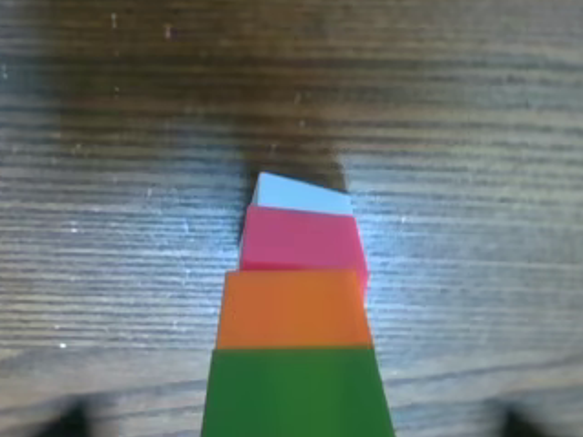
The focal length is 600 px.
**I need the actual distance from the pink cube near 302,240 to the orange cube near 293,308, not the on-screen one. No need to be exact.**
roughly 3 cm

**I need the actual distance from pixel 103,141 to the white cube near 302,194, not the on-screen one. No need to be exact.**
roughly 5 cm

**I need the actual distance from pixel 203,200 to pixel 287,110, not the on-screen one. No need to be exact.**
roughly 3 cm

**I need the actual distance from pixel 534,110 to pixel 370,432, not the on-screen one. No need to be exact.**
roughly 11 cm

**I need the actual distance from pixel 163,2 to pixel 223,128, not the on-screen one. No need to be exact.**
roughly 3 cm

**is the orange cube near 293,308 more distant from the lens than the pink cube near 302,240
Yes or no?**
No

